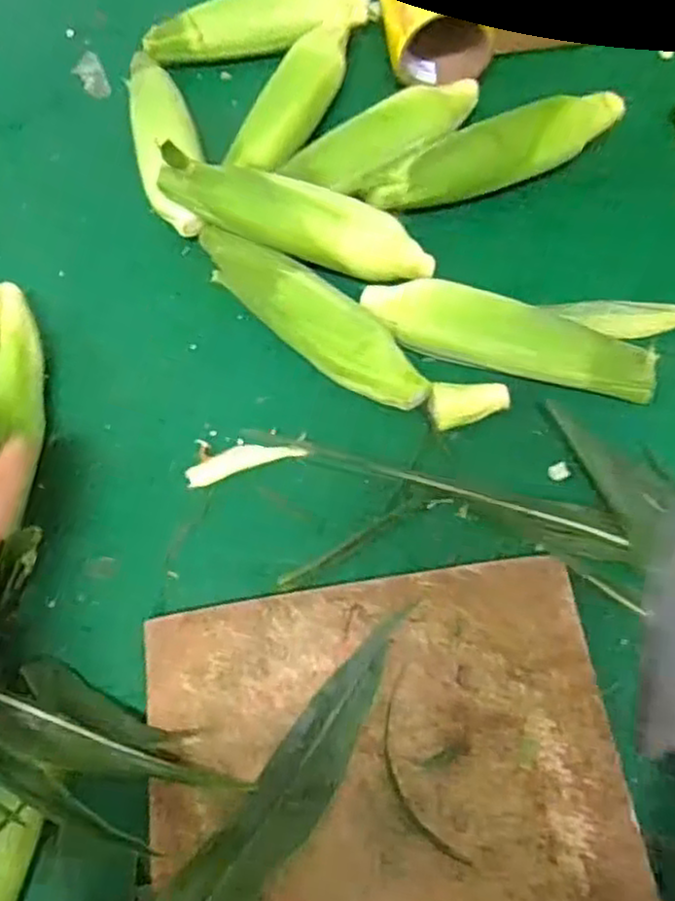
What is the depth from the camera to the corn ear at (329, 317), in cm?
58.0
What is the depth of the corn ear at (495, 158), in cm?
62.4
